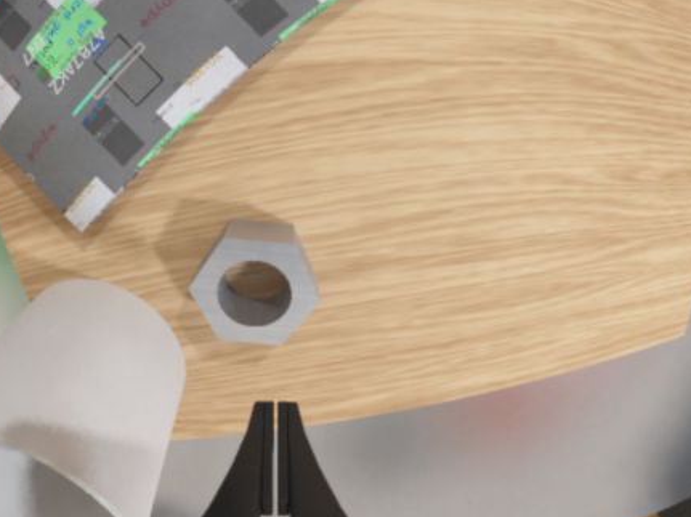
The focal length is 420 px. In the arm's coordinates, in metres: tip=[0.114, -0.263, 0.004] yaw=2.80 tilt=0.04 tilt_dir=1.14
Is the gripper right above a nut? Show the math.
Nut: at (246, 311)
Where the gripper would land: (277, 324)
Gap right in the picture ≈ -0.011 m
Gap up in the picture ≈ -0.001 m
Picture right, in the arm's axes = (cos(yaw), sin(yaw)) = (cos(2.80), sin(2.80)) = (-0.942, 0.335)
Picture up, in the arm's axes = (-sin(yaw), cos(yaw)) = (-0.335, -0.942)
Move = gap right × picture right + gap up × picture up = -0.011 × (-0.942, 0.335) + (-0.001) × (-0.335, -0.942) = (0.011, -0.003) m
Goal = tip + move = (0.114, -0.263) + (0.011, -0.003) = (0.125, -0.266) m
Length of the move = √(0.011² + (-0.003)²) = 0.011 m
Lined up (within 0.02 m)? 0.011 < 0.02, so yes
